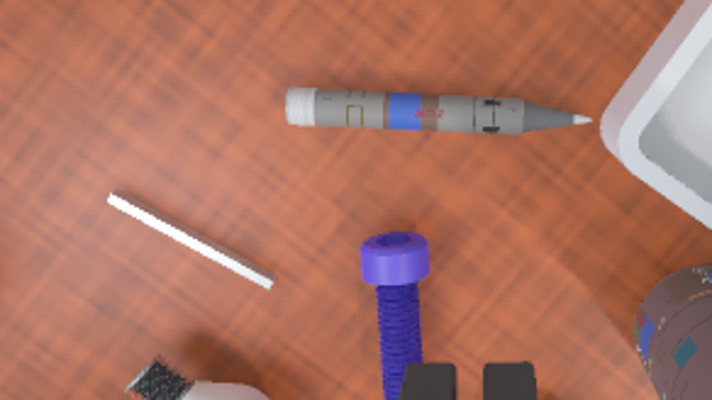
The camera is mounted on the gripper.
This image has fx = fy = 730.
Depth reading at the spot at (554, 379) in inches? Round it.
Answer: 11 in
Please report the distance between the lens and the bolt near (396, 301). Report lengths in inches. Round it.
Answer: 11 in
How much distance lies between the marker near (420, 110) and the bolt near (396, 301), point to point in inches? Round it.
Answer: 3 in
